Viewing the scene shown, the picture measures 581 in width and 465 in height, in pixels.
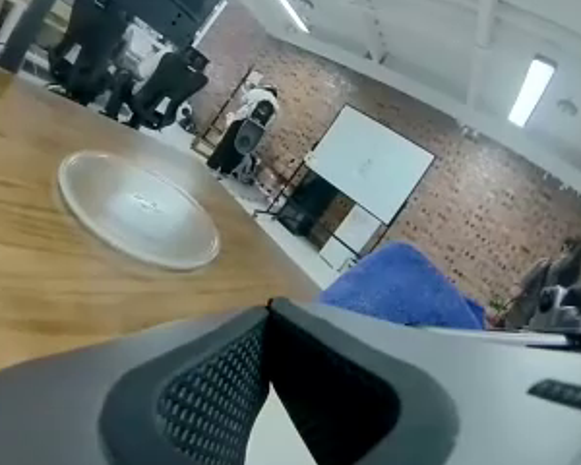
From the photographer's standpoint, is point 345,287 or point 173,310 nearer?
point 345,287

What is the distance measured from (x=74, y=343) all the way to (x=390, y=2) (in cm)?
371.8

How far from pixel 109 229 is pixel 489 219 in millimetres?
4119

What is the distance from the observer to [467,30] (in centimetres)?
223.1

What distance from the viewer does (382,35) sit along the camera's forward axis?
3.305m

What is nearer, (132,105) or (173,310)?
(173,310)

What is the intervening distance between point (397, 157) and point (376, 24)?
1.848m

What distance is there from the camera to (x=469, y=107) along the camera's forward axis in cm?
340.0

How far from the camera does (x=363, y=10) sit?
2811mm

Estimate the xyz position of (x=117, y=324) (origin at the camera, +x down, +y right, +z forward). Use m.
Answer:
(0.083, -0.142, 0.226)

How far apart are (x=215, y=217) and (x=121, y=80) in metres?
2.540

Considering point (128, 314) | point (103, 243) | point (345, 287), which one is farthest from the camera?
point (103, 243)

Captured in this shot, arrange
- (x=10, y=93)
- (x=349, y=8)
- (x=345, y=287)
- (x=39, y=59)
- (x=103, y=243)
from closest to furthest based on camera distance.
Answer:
1. (x=345, y=287)
2. (x=103, y=243)
3. (x=10, y=93)
4. (x=39, y=59)
5. (x=349, y=8)

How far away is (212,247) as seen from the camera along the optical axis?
1.424ft

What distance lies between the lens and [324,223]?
3.804m

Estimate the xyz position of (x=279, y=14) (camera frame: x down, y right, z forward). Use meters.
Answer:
(-3.506, -0.133, 3.892)

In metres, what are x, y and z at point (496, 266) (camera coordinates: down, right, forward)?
(0.521, 2.558, 3.358)

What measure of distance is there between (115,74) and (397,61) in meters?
3.730

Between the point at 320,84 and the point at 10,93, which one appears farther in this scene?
the point at 320,84

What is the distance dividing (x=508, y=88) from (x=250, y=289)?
374.3 centimetres

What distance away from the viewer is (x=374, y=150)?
10.239 ft

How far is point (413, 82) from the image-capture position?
11.963 ft

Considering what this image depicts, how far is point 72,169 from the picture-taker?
1.052 ft
